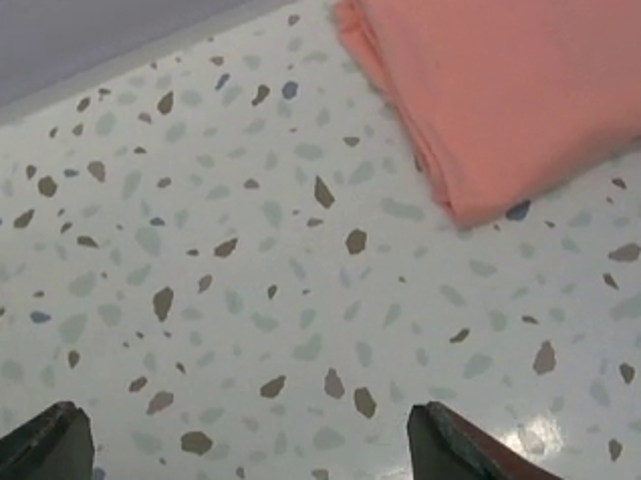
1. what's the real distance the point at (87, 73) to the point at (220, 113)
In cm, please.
about 12 centimeters
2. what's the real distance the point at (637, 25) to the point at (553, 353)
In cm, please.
about 23 centimeters
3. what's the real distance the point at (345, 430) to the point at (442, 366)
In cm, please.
about 7 centimeters
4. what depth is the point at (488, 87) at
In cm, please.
about 56 centimeters
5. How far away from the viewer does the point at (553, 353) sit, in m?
about 0.51 meters
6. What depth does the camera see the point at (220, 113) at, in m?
about 0.61 meters
